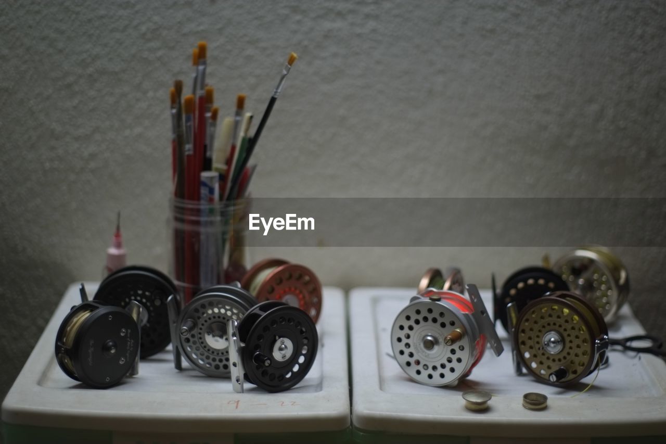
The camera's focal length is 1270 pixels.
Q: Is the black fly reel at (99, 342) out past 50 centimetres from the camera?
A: Yes
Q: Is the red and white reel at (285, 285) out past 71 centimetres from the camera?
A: Yes
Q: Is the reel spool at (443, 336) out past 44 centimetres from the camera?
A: Yes
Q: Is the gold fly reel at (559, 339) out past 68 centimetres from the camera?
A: Yes
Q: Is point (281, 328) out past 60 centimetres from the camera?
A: Yes
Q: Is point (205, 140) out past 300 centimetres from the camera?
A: No
